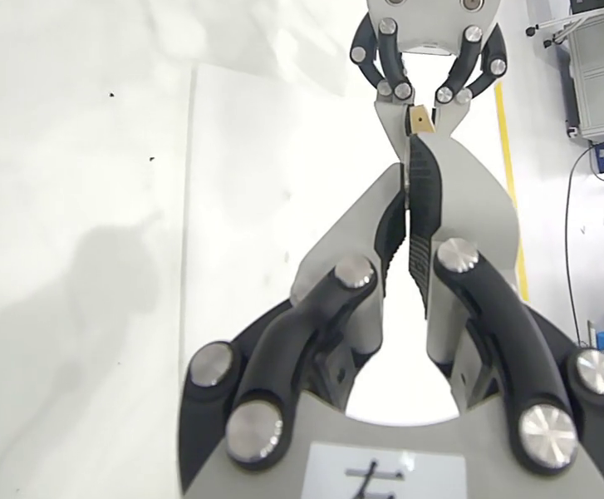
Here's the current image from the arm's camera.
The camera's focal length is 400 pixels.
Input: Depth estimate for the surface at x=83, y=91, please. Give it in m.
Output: 0.251
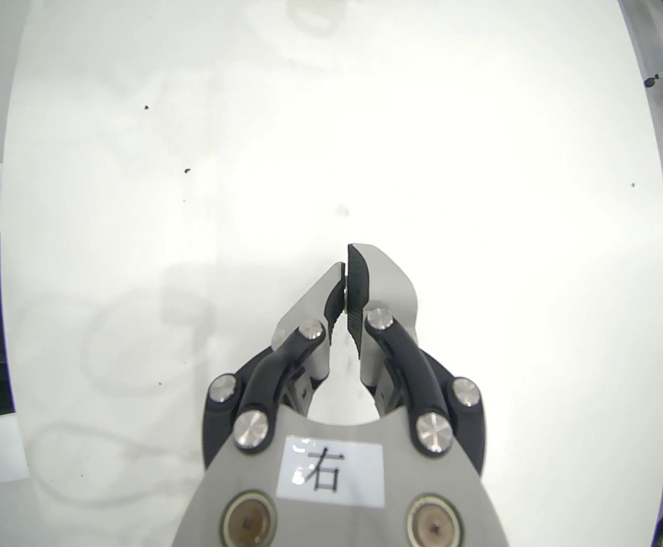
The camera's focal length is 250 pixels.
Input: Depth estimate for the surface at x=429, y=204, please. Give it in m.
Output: 0.169
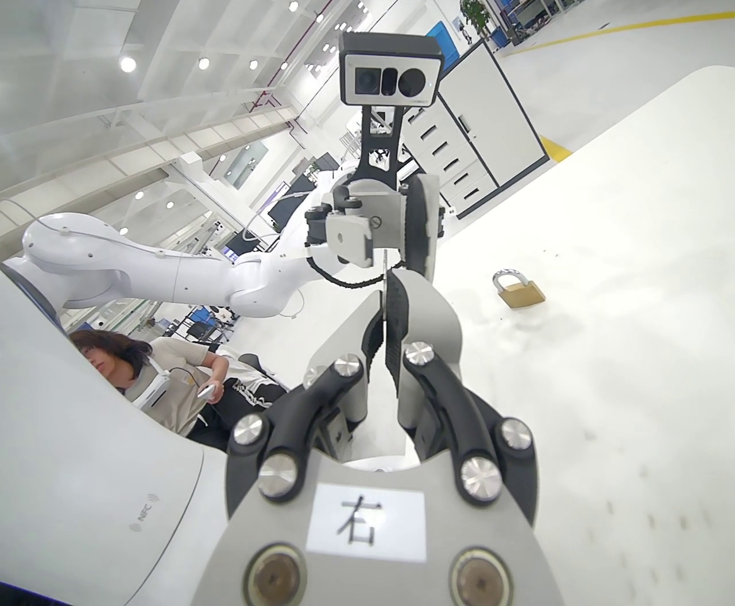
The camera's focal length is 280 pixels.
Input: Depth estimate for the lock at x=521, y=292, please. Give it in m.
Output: 0.339
